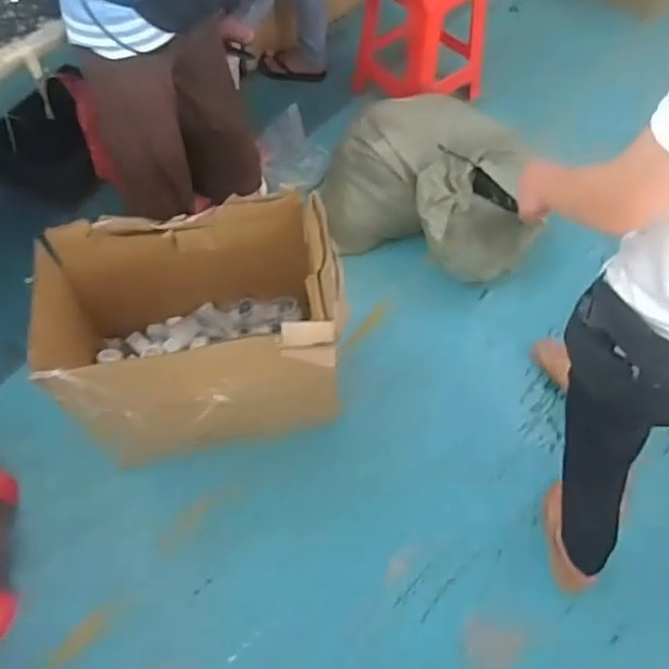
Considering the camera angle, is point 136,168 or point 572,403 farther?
point 136,168

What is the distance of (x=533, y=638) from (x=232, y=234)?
114.8 cm

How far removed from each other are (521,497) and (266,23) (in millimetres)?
1832

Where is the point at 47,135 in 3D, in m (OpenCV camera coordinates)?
(-0.941, -0.652, 2.089)

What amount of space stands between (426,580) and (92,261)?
1.092 metres

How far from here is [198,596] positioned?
148.6 cm

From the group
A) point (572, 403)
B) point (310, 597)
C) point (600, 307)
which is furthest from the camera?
point (310, 597)

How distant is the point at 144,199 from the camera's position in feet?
5.632

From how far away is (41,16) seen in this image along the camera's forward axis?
1.426 m

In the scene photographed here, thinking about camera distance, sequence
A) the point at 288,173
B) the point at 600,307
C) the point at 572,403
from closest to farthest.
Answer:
the point at 600,307 → the point at 572,403 → the point at 288,173

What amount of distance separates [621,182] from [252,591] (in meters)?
1.197

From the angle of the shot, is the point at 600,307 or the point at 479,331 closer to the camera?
the point at 600,307

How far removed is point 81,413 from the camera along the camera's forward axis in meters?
1.304

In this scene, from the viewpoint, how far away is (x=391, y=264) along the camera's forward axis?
6.522 ft

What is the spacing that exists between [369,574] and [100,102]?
4.252ft

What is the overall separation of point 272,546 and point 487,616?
52.8 cm

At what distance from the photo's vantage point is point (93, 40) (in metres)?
1.362

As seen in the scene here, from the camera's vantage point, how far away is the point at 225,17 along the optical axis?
225.3 centimetres

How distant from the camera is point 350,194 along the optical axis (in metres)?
1.972

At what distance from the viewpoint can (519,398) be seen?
1747 millimetres

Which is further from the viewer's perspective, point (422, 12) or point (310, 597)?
point (422, 12)

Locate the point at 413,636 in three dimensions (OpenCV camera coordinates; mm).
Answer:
(181, 694, 1463)

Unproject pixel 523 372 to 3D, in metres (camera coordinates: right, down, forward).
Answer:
(0.531, 0.106, 1.789)
